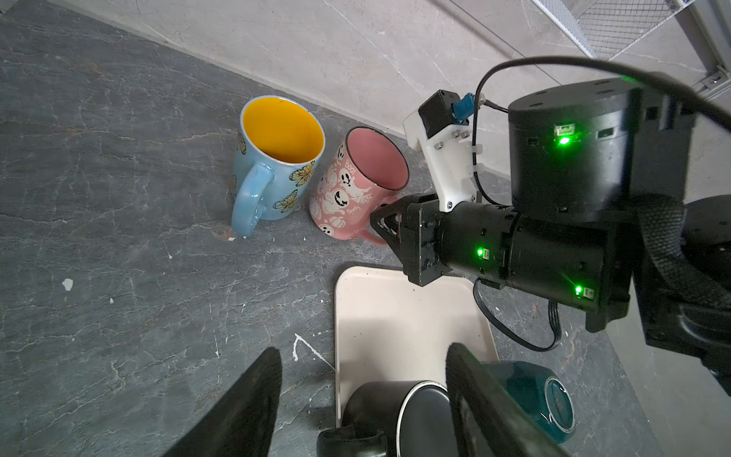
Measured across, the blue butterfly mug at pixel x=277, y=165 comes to 0.081 m.
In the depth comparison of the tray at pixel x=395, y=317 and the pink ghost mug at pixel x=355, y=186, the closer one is the pink ghost mug.
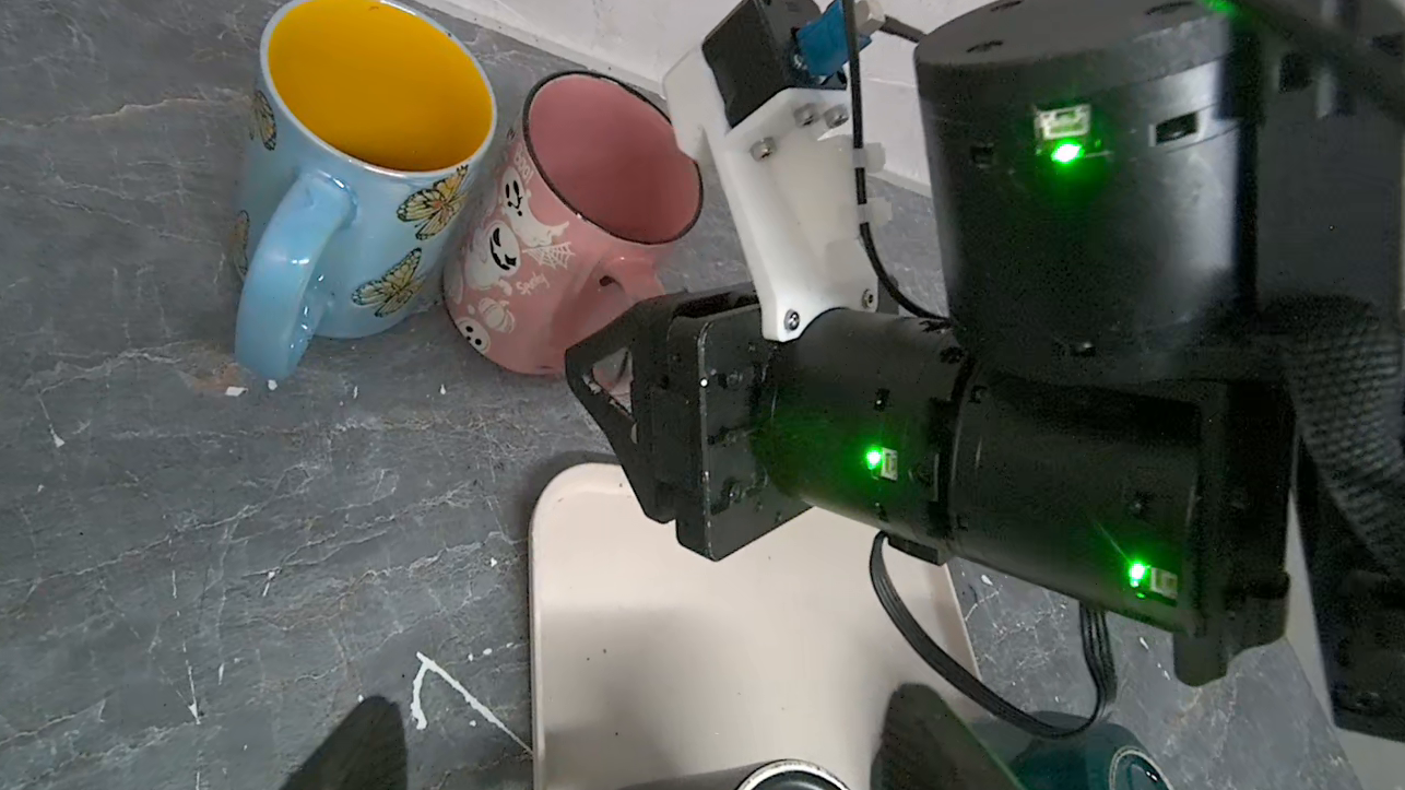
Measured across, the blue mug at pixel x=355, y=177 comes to 0.082 m.
